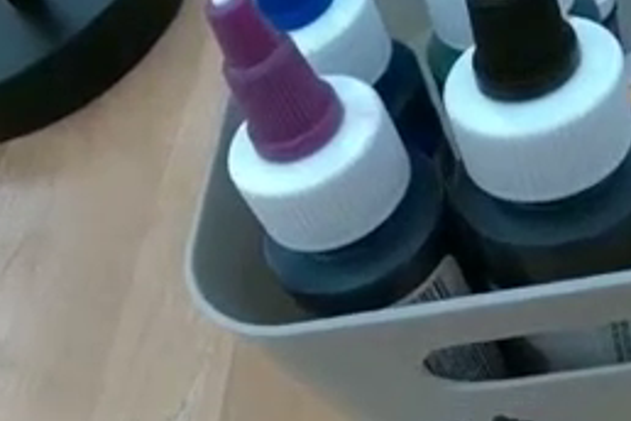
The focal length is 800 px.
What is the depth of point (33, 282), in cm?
29.4
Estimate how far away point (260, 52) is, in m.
0.11
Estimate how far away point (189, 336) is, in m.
0.25
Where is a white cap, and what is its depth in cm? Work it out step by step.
Location: (324, 197)
Opposite edges: (252, 211), (392, 129)
Span in the image = √((392 − 252)² + (211 − 129)²) = 162 px
True span ≈ 2.6 cm
Distance from the camera = focal length × true span / span in the image = 800 × 2.6 / 162 = 12.8 cm
